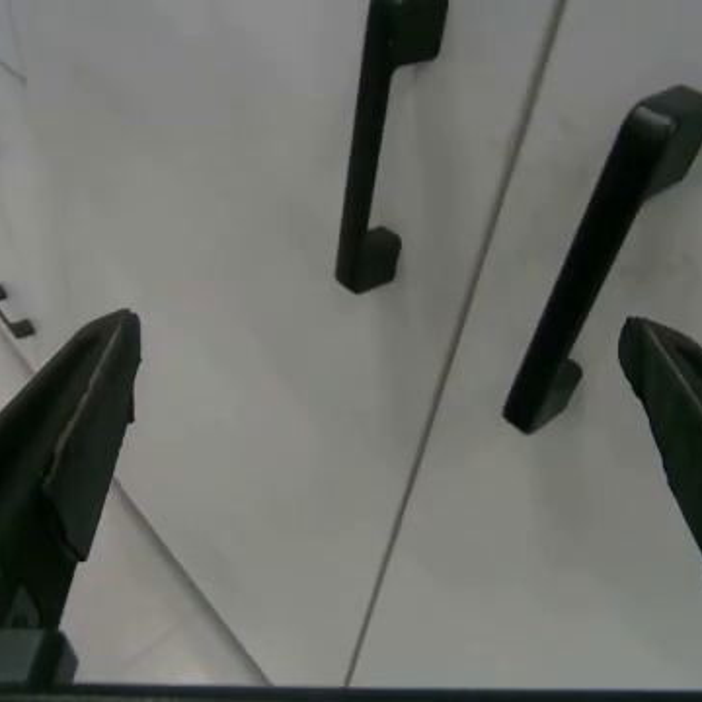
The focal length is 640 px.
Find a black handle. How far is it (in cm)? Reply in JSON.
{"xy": [665, 125], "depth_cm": 13.6}
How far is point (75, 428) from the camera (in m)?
0.090
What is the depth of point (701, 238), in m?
0.158
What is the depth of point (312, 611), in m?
0.432
